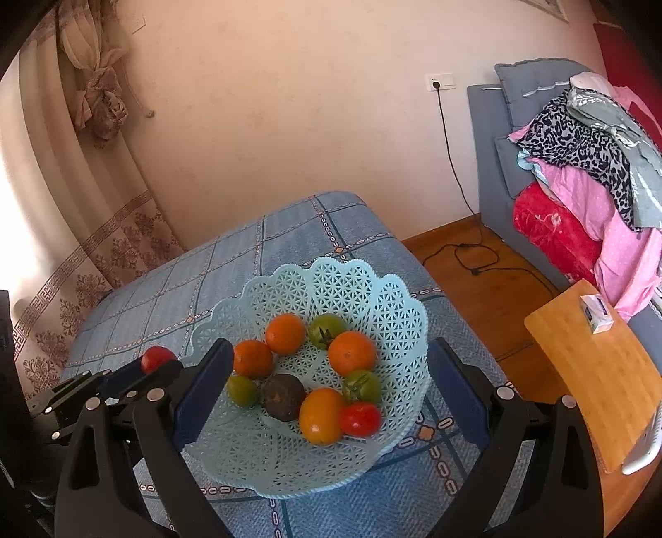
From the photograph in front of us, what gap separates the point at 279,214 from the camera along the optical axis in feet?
1.734

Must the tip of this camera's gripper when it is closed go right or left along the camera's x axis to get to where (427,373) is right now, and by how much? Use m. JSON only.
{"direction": "right", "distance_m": 0.056}

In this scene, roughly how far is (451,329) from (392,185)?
1.139 metres

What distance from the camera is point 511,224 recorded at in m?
1.101

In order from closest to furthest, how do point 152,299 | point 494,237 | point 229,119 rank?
point 152,299, point 229,119, point 494,237

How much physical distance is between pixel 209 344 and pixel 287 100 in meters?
1.064

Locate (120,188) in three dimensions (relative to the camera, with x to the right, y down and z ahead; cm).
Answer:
(-97.1, -38.8, 84.8)

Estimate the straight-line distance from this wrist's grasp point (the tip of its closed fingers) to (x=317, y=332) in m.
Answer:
0.089

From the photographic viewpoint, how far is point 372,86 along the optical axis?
0.920 metres

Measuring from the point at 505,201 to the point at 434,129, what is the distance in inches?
21.22

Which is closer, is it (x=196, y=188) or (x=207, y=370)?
(x=207, y=370)

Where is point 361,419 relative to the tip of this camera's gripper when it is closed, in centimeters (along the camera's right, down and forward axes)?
(1.9, 5.2, 0.5)

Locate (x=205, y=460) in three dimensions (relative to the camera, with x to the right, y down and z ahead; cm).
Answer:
(-8.0, 12.3, 11.7)

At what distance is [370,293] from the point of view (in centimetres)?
22.4

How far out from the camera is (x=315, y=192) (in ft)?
3.849

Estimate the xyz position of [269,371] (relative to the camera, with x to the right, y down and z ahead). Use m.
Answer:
(-0.053, 0.092, 0.216)

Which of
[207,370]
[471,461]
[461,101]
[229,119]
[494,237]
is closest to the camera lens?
[207,370]

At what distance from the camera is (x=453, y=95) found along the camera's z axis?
3.152 ft

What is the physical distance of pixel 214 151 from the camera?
97.6 centimetres

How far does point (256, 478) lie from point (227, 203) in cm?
119.2

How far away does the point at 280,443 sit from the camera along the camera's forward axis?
164 millimetres

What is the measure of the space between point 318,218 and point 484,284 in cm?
102.4

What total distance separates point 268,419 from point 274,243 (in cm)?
28.8

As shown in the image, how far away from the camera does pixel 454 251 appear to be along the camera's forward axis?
1311 mm

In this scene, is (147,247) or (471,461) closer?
(471,461)

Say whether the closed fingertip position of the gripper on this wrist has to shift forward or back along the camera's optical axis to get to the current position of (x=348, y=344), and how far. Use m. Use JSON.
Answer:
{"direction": "forward", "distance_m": 0.059}

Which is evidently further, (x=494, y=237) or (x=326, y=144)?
(x=494, y=237)
